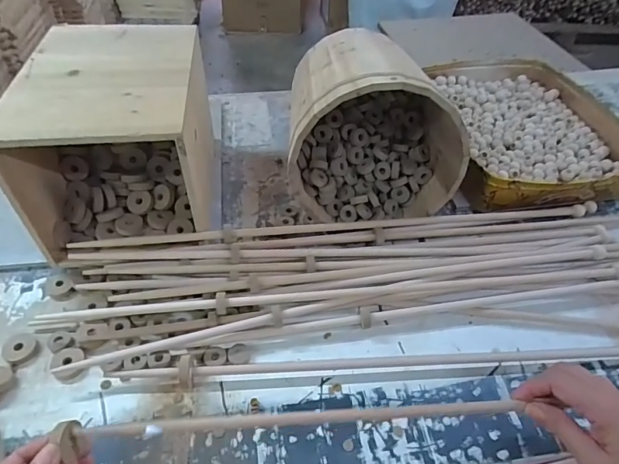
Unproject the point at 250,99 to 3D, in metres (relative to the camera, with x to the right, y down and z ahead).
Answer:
(-0.118, -0.266, 0.873)

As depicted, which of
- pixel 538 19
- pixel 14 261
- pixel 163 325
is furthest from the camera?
pixel 538 19

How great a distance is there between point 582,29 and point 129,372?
9.080 ft

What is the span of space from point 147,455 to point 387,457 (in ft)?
0.773

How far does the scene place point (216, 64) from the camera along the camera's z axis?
6.950 feet

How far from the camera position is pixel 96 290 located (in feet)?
1.787

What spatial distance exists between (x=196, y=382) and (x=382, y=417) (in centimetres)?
20.3

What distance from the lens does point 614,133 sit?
2.359 ft

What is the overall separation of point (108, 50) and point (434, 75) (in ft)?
1.903

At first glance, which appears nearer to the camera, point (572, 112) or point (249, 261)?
point (249, 261)

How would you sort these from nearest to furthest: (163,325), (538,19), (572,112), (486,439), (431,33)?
(486,439), (163,325), (572,112), (431,33), (538,19)

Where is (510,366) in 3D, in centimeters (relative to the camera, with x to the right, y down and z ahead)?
(23.0, 15.4, 49.3)

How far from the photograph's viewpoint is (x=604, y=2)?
2.218m

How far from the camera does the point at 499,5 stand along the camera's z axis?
221.4 centimetres

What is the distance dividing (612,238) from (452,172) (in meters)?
0.243

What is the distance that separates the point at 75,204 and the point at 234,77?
1.626 m

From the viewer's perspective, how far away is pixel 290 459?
0.425 m

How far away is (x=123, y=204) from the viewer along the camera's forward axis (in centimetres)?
59.8

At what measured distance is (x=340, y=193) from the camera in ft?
2.047

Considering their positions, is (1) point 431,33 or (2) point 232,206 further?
(1) point 431,33

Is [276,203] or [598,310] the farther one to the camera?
[276,203]

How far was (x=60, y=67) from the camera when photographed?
20.57 inches

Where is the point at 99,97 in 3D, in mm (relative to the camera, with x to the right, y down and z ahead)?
(-235, -151, 488)
